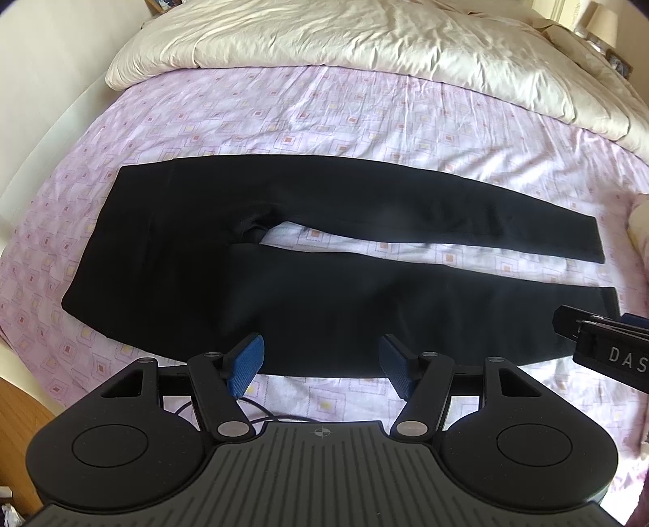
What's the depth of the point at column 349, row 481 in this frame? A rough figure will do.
Close to 5 centimetres.
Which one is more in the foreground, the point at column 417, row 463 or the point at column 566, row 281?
The point at column 417, row 463, by the look of it.
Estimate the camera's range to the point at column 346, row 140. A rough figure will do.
46 centimetres or so.
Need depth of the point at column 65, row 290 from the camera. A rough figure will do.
I'd estimate 36 centimetres.
